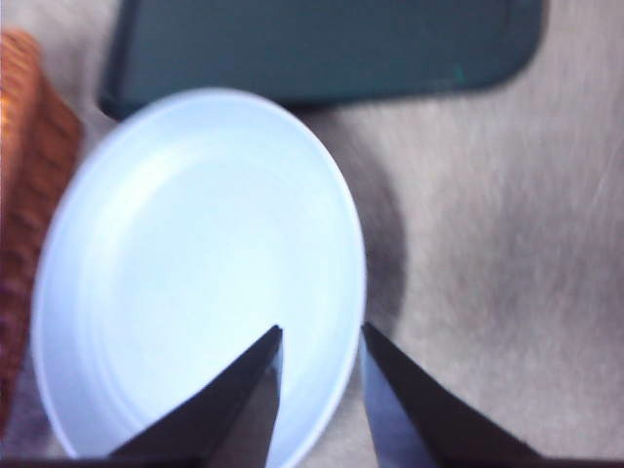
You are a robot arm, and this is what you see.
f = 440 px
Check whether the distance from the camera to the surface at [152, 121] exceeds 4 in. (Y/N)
Y
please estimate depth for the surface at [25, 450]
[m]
0.264 m
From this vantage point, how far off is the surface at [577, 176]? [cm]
16.9 cm
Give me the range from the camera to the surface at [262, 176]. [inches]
9.2 in
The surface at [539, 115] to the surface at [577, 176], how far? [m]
0.030 m
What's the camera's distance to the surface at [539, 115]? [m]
0.179 m
